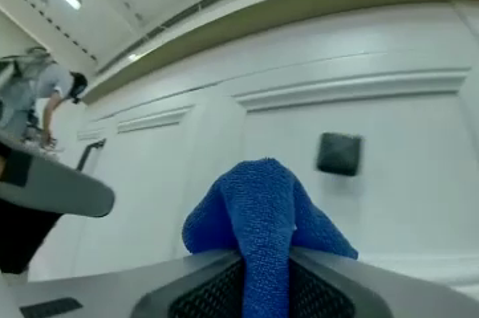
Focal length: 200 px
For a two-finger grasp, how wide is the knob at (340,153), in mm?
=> approximately 29 millimeters
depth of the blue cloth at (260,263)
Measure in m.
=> approximately 0.084 meters
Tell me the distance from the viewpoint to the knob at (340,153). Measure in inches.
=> approximately 5.1 inches
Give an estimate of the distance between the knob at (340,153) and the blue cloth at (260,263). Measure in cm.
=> approximately 8.5 centimeters
